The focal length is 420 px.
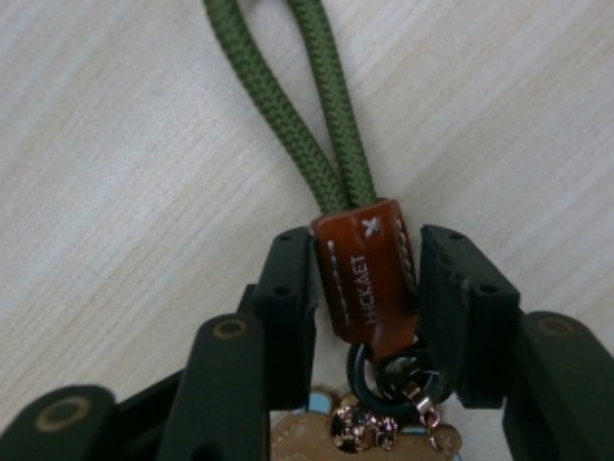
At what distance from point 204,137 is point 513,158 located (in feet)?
0.270

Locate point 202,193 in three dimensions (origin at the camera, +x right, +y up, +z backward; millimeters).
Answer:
(-28, 10, -114)

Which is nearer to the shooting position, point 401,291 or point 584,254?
point 401,291

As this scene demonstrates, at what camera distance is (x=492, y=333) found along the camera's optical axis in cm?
6.8

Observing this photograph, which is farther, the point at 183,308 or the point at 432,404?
the point at 183,308

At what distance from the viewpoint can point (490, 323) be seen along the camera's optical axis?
6.7 centimetres

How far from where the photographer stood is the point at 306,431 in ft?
0.386

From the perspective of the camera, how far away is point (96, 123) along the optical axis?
11.2 cm

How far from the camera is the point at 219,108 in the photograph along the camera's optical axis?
0.109 metres

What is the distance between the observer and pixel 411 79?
0.346 feet

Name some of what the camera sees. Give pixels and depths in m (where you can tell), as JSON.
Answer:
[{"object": "dark ring", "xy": [386, 369]}, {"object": "tan charm", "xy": [311, 436], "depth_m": 0.117}, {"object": "rose-gold clasp", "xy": [421, 398], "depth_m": 0.095}]

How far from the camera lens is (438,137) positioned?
0.354 ft

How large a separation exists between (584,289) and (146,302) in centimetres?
12.5

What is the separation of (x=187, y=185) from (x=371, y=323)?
0.200 feet

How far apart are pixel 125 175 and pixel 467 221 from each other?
93 mm

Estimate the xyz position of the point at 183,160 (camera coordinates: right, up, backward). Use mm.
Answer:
(-33, 19, -113)

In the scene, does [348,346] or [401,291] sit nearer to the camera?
[401,291]

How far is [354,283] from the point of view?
88 mm
